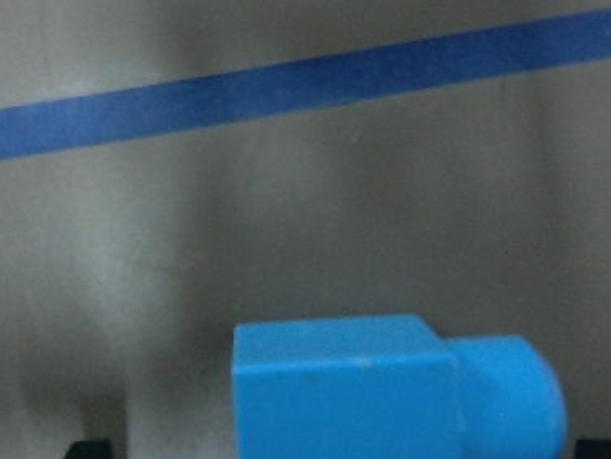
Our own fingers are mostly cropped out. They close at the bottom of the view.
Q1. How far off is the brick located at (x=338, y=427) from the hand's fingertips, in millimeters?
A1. 41 mm

